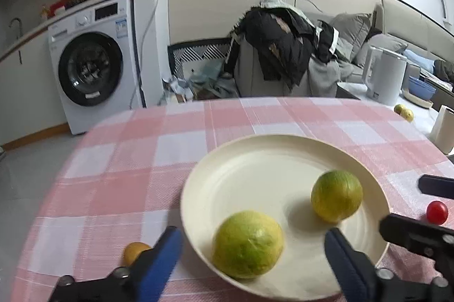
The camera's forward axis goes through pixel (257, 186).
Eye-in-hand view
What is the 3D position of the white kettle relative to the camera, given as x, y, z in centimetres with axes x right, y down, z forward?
[51.9, -40.0, 63.3]
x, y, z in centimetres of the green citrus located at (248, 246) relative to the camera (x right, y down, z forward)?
[-0.3, 4.5, 12.3]
